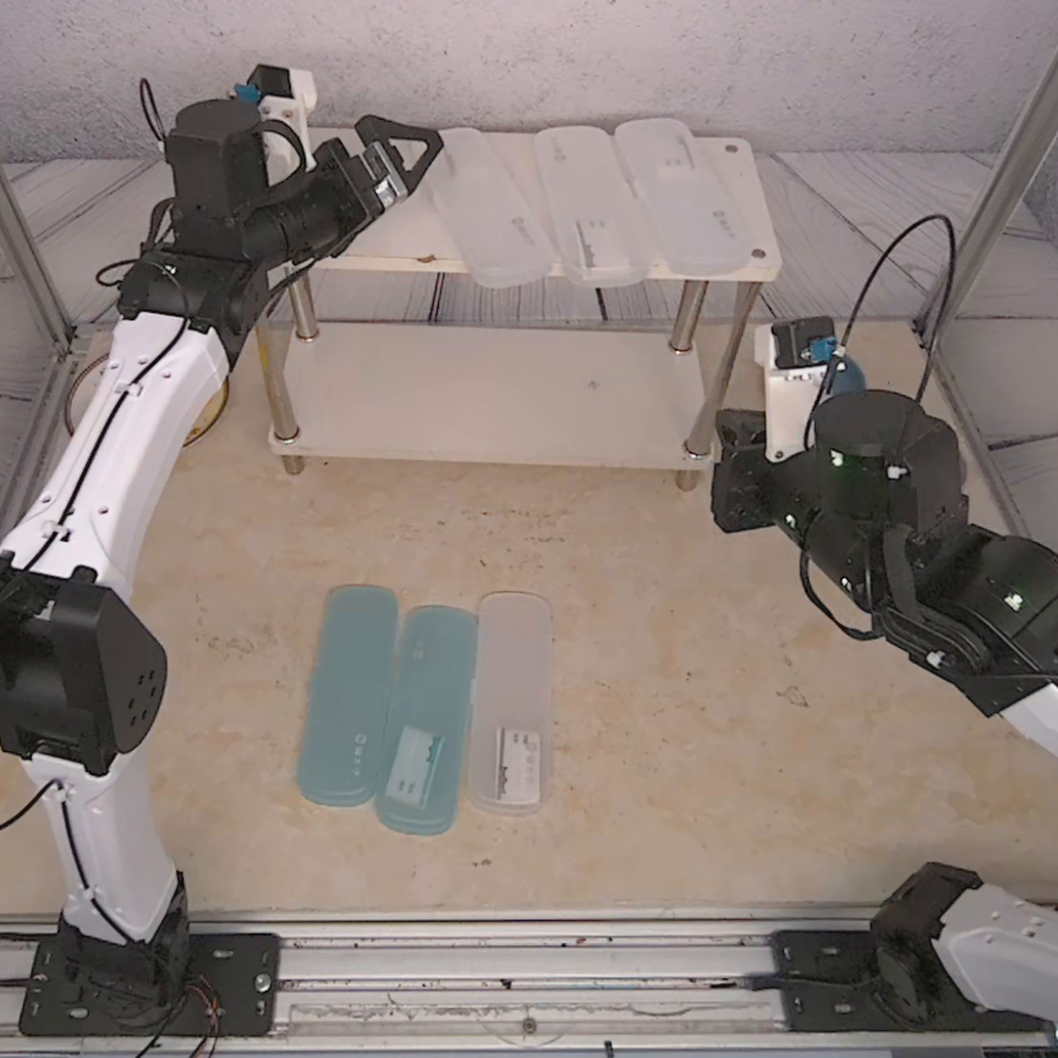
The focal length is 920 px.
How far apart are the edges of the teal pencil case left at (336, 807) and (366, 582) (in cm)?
22.6
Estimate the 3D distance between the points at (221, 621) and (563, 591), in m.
0.36
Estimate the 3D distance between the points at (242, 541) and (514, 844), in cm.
42.7
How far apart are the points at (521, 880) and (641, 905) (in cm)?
10.4
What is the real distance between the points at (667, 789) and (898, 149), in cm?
76.0
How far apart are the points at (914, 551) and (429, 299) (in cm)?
82.9
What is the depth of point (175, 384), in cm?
55.7
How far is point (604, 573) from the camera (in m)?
1.00
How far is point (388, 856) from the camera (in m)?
0.82
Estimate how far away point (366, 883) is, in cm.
80.5
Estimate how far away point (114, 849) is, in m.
0.58
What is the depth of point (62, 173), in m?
1.09
